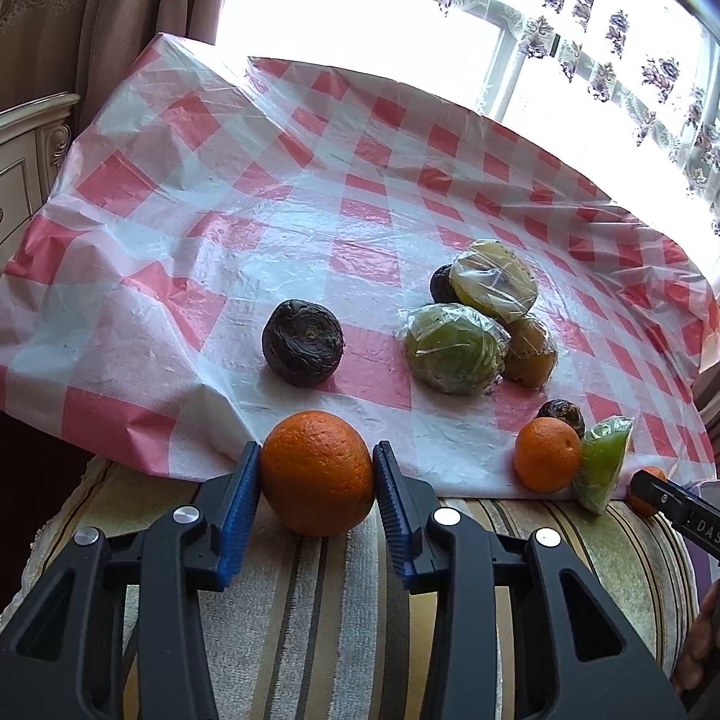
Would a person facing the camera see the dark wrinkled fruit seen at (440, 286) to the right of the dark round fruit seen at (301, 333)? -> No.
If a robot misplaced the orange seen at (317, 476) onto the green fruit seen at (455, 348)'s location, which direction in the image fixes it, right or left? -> Left.
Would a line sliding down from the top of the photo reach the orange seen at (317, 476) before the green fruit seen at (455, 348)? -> No.
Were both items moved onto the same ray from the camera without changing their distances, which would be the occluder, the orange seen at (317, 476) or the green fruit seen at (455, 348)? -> The orange.
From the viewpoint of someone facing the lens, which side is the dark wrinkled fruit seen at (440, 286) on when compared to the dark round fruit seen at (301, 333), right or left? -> Left.
